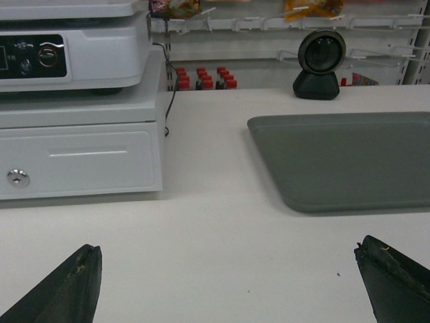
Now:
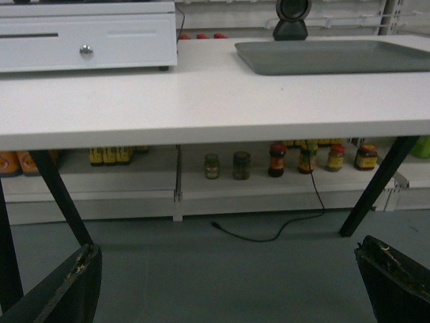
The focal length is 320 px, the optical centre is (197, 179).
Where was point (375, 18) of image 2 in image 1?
[405, 49]
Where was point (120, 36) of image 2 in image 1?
[70, 156]
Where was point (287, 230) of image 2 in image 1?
hidden
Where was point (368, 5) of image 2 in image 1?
[399, 32]
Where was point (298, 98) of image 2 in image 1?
hidden
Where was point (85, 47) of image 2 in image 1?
[15, 171]
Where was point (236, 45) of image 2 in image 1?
[249, 121]
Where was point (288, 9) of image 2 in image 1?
[314, 59]
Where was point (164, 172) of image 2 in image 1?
hidden
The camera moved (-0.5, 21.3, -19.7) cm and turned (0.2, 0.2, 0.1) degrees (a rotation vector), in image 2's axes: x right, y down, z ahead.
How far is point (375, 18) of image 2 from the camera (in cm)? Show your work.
Same point in image 1: (405, 49)
Lens distortion: small
With the camera's turn undone = (405, 49) rotated by (-0.2, -0.2, -0.1) degrees = (403, 50)
Parallax in y = 50 − 18 = 32 px
Pixels from centre = 50 − 179 = -129 px
Depth = (focal length × move down − pixels from centre × move ahead) / parallax = (320 × 21.3 − (-129) × (-19.7)) / 32 = (6816 − 2541.3) / 32 = 4274.7 / 32 = 133.6 cm
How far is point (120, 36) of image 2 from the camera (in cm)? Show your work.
Same point in image 1: (70, 156)
Lens distortion: small
With the camera's turn undone = (70, 156) rotated by (-0.2, -0.2, -0.1) degrees = (69, 157)
Parallax in y = 157 − 36 = 121 px
Pixels from centre = 157 − 179 = -22 px
Depth = (focal length × move down − pixels from centre × move ahead) / parallax = (320 × 21.3 − (-22) × (-19.7)) / 121 = (6816 − 433.4) / 121 = 6382.6 / 121 = 52.7 cm
